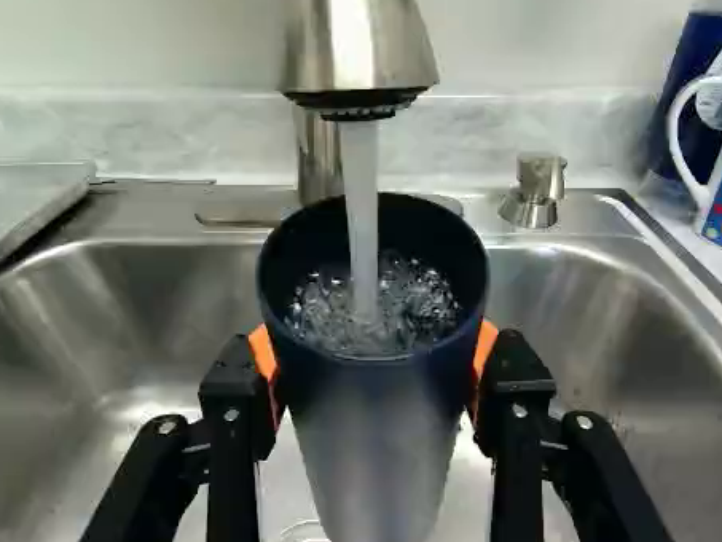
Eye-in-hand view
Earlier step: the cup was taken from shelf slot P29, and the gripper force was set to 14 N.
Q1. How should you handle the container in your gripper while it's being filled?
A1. I should keep it upright and steady with a firm grip, and move it away slowly before it overflows.

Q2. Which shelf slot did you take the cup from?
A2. I took the cup from shelf slot P29.

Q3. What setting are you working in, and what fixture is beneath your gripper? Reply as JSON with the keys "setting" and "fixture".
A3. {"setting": "sink area", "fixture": "stainless steel sink"}

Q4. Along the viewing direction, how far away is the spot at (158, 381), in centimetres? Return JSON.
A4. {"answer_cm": 42.9}

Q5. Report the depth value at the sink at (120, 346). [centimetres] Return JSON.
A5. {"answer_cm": 39.8}

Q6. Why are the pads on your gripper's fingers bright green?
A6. The pads on my gripper's fingers are orange, not green.

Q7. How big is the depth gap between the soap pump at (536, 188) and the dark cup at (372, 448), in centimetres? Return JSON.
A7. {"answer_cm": 21.9}

